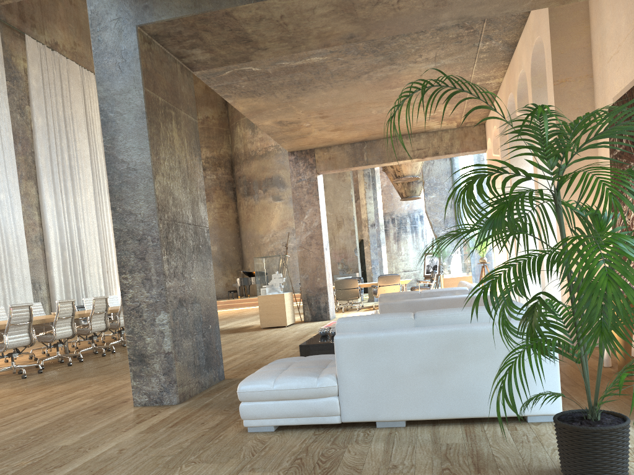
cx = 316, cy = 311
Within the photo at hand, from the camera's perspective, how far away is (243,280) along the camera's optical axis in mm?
24985

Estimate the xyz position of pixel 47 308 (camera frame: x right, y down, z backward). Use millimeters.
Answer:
(-7798, -78, -15771)

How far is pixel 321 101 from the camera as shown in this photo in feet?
29.1

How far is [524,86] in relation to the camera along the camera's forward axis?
296 inches

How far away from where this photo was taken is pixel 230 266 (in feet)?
91.4

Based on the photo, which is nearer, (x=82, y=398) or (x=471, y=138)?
(x=82, y=398)

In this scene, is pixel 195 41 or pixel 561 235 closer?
pixel 561 235

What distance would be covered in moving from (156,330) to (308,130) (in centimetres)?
693

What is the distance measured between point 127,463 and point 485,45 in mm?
6829

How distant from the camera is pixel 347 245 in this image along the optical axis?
62.6 ft

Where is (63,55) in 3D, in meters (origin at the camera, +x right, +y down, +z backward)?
(-8.11, -8.19, -17.41)

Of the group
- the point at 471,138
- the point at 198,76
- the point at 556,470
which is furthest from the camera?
the point at 471,138

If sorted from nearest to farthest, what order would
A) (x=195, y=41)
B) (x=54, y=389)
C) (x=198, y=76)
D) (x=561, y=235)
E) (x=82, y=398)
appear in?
(x=561, y=235), (x=195, y=41), (x=82, y=398), (x=54, y=389), (x=198, y=76)

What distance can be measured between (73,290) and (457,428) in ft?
51.8

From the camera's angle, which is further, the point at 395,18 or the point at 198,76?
the point at 198,76

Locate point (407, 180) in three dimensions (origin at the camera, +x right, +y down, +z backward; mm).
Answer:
(2761, -3964, -16560)

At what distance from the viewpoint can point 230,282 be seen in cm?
2784

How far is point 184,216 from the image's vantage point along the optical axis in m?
5.23

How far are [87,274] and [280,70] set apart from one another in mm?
12386

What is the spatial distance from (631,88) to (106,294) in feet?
55.9

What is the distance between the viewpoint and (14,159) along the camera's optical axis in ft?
48.4

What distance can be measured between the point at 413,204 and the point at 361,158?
44.7 ft

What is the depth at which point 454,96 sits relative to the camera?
30.5 ft
